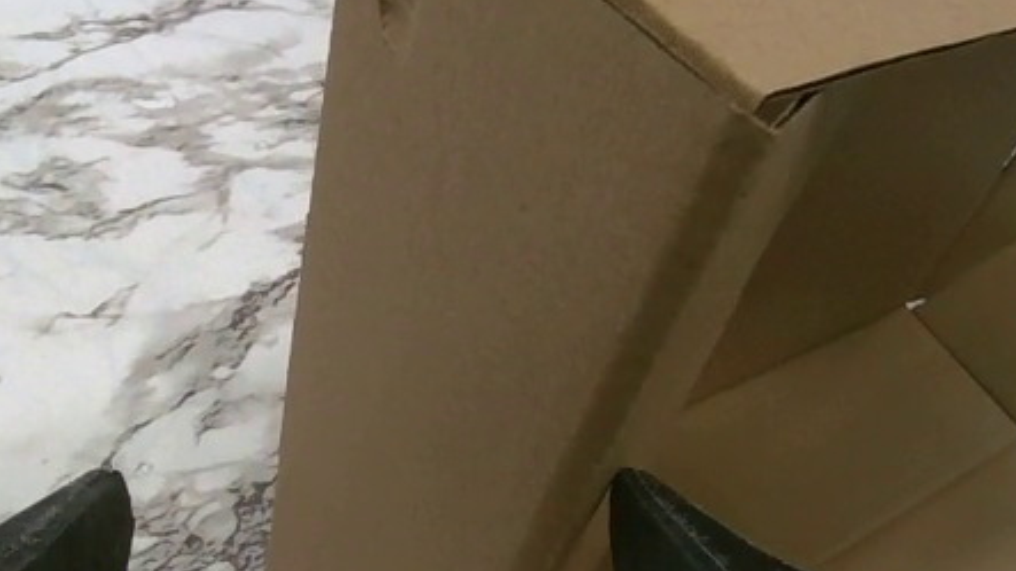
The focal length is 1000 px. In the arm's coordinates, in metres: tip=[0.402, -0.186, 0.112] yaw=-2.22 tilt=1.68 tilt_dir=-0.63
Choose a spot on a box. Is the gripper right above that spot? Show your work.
Box: at (792, 74)
Going straight down, the gripper lands at: (364, 491)
Error right in the picture ≈ 0.024 m
Error up in the picture ≈ -0.017 m, after correcting for the viewing angle (in raw pixels, the point is above the landing spot)
Picture right, in the arm's axes = (cos(yaw), sin(yaw)) = (cos(-2.22), sin(-2.22)) = (-0.605, -0.797)
Picture up, in the arm's axes = (-sin(yaw), cos(yaw)) = (0.797, -0.605)
Move = error right × picture right + error up × picture up = 0.024 × (-0.605, -0.797) + (-0.017) × (0.797, -0.605) = (-0.028, -0.009) m
Target = tip + move = (0.402, -0.186) + (-0.028, -0.009) = (0.374, -0.195) m
Length of the move = √((-0.028)² + (-0.009)²) = 0.029 m
Lined up (within 0.02 m)? 0.029 ≥ 0.02, so no
